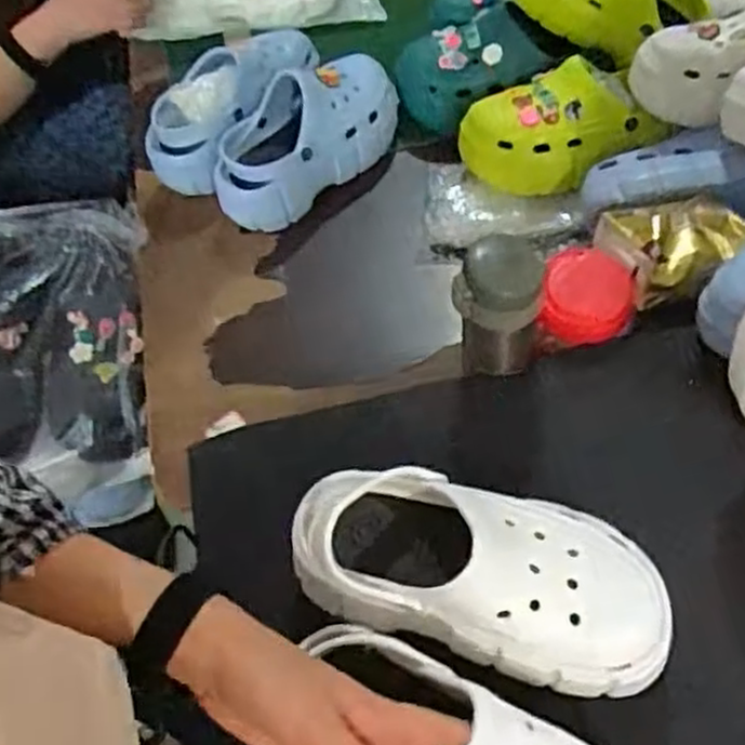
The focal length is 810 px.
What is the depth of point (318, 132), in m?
0.900
